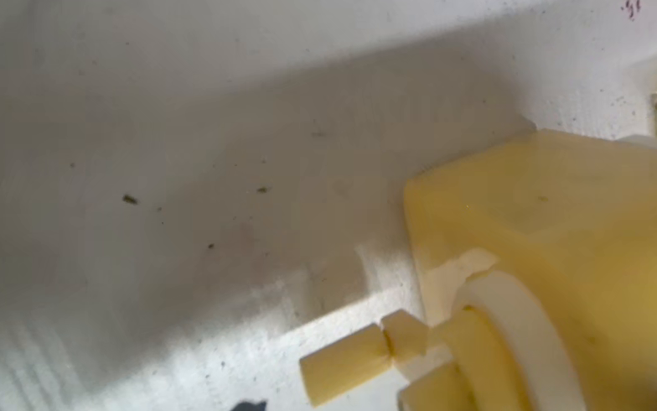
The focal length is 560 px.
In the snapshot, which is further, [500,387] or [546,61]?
[546,61]

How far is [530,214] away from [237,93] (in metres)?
0.073

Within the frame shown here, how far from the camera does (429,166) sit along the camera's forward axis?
15.5cm

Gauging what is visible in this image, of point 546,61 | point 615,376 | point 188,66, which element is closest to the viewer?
point 615,376

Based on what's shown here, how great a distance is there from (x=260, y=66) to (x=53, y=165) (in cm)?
4.5

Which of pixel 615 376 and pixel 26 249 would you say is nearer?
pixel 615 376

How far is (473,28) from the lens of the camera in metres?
0.148

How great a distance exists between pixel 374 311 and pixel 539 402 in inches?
2.98

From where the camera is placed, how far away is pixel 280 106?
5.59 inches

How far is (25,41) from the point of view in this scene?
128mm

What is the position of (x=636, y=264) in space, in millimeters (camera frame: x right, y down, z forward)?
(52, 10, 88)

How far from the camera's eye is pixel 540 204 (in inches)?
4.39

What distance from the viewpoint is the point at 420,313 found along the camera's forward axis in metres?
0.165

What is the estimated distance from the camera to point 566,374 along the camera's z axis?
8.8 centimetres

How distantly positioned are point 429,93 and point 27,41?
0.087 metres

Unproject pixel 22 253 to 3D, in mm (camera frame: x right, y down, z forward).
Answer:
(-59, 7, 138)

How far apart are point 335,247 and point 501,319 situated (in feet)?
0.216

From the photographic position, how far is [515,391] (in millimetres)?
91

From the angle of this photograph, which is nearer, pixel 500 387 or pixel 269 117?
pixel 500 387

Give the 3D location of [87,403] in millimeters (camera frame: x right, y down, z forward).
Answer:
(-49, 38, 149)

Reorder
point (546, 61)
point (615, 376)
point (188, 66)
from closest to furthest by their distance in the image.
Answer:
point (615, 376)
point (188, 66)
point (546, 61)

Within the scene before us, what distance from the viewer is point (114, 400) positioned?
15.0cm

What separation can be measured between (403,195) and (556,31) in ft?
0.215
